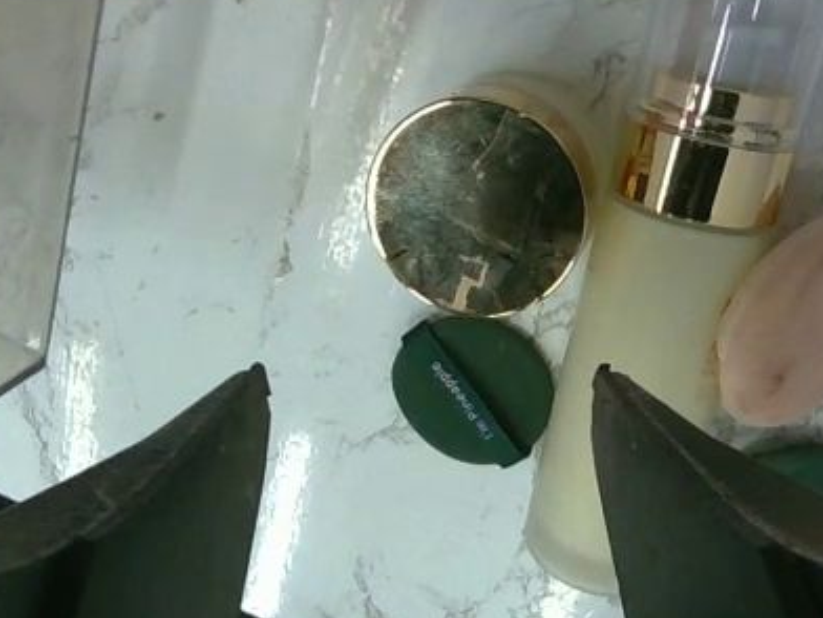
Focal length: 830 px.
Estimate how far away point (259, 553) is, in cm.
32.4
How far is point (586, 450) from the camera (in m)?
0.216
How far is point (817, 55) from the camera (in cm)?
20.0
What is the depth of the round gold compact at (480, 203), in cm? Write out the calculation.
Actual size ≈ 5.7 cm
Edges: (379, 251), (588, 153)
Size in pixels = √((588 − 379)² + (251 − 153)²) = 231 px
Depth = focal length × actual size / size in pixels = 830 × 5.7 / 231 = 20.5 cm
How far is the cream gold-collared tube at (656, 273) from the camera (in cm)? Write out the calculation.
Actual size ≈ 3.4 cm
Edges: (591, 255), (729, 295)
Size in pixels = √((729 − 591)² + (295 − 255)²) = 144 px
Depth = focal length × actual size / size in pixels = 830 × 3.4 / 144 = 19.6 cm
